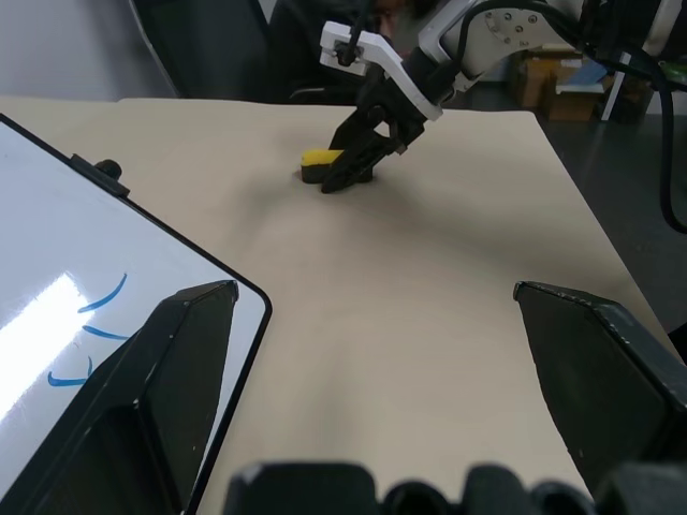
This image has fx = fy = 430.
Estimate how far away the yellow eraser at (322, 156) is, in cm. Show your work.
Real size ≈ 4.2 cm
Opposite edges: (302, 158), (340, 155)
Size in the image = √((340 - 302)² + (158 - 155)²) = 38 px
Depth = focal length · real size / size in the image = 430 · 4.2 / 38 = 47.5 cm
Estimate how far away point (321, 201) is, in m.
0.441
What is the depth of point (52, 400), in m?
0.187
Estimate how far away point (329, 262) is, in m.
0.363
